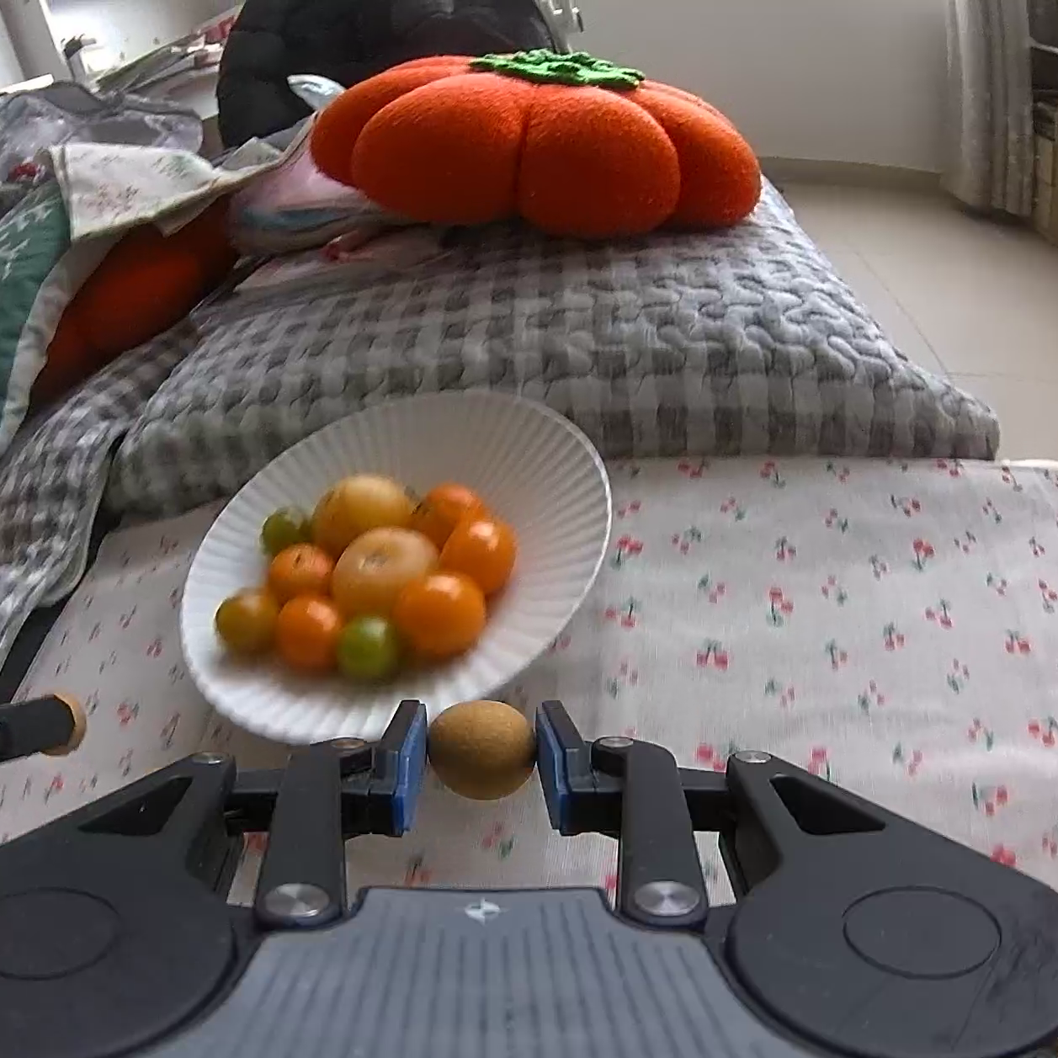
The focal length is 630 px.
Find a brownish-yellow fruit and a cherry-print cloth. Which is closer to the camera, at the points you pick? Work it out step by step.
Brownish-yellow fruit: at (480, 749), depth ~ 12.8 cm
Cherry-print cloth: at (863, 630), depth ~ 23.7 cm
Comparison: 12.8 < 23.7
Answer: brownish-yellow fruit
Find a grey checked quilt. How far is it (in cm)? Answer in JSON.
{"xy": [570, 336], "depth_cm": 33.1}
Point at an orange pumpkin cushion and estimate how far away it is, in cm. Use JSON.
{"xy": [535, 143], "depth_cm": 33.1}
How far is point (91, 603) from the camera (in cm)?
37.8
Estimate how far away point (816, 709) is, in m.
0.221
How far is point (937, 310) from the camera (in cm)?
103.4
